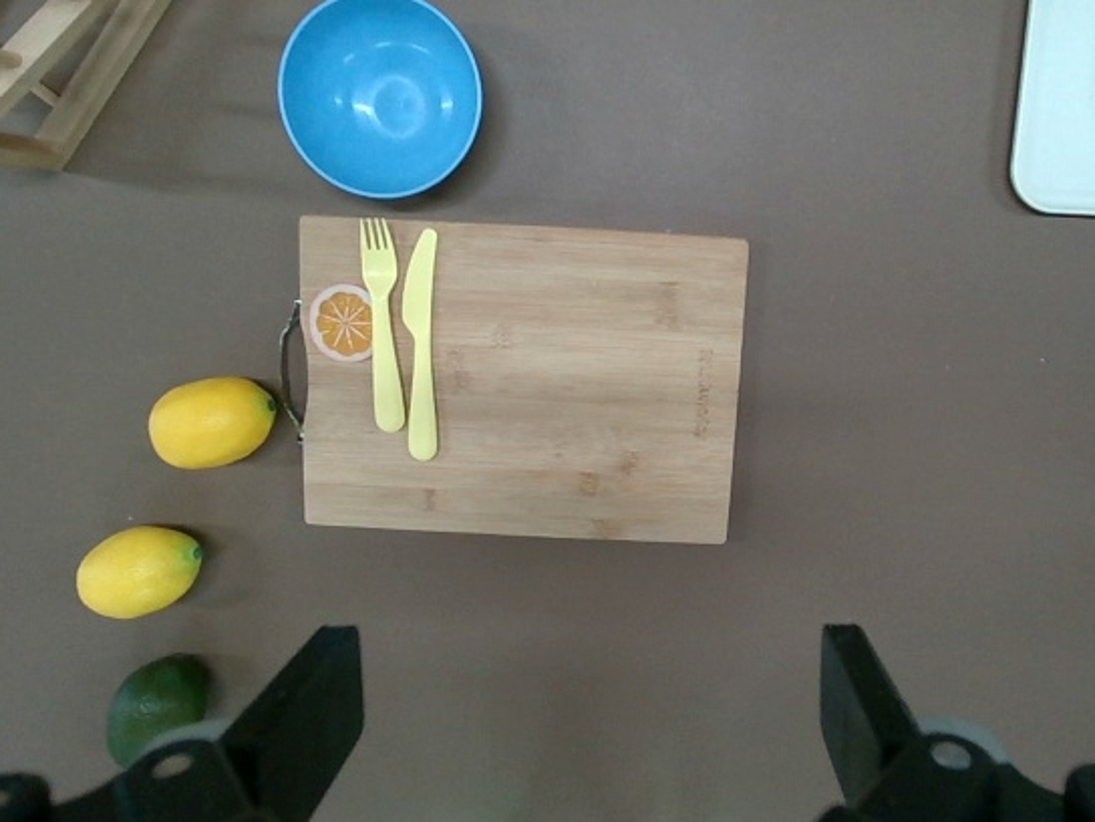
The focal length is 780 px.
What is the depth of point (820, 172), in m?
0.583
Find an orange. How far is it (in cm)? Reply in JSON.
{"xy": [343, 307], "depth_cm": 57.5}
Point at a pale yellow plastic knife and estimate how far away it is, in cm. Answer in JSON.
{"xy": [419, 287], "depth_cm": 57.5}
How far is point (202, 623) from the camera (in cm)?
62.6
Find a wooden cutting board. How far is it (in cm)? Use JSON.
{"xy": [584, 343], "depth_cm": 58.6}
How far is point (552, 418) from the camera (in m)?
0.595
